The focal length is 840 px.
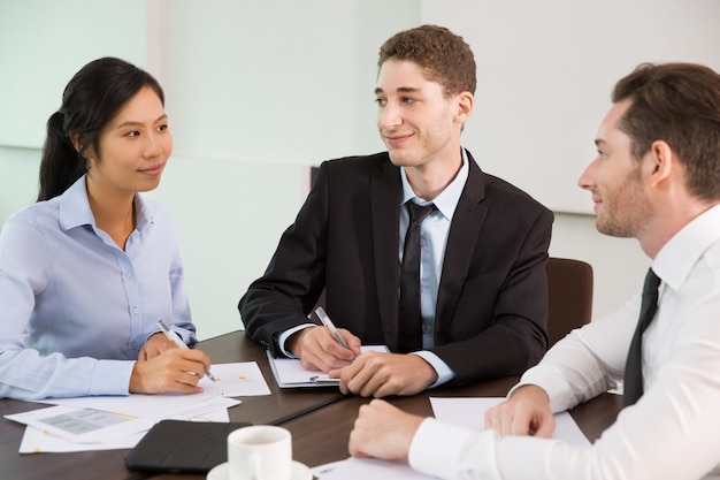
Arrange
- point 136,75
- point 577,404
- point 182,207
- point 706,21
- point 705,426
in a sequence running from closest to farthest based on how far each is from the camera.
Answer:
point 705,426
point 577,404
point 136,75
point 706,21
point 182,207

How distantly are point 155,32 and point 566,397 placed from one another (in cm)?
326

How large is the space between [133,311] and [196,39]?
7.97 feet

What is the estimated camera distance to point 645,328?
1458 millimetres

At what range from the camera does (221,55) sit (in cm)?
407

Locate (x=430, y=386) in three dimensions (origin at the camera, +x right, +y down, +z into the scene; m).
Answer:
(0.15, 0.30, 1.73)

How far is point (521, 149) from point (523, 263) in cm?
115

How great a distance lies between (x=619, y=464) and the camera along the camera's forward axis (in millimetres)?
1145

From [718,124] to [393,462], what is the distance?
2.44ft

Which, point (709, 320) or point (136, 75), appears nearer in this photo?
point (709, 320)

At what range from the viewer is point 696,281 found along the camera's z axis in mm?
1291

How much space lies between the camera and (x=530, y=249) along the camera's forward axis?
211 cm

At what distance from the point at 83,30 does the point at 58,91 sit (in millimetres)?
415

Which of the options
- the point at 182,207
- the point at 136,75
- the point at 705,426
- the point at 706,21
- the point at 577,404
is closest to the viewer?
the point at 705,426

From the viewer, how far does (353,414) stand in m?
1.57

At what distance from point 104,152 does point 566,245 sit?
1883 millimetres

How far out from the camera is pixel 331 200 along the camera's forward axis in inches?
89.1

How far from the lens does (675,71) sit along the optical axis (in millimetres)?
1383

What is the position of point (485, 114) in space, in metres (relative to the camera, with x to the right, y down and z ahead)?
(0.48, -0.48, 3.21)

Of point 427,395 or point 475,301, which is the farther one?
point 475,301

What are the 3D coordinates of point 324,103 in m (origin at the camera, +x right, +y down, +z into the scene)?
(-0.16, -0.62, 3.79)

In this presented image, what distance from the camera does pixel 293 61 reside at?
3861mm

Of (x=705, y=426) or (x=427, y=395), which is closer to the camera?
(x=705, y=426)
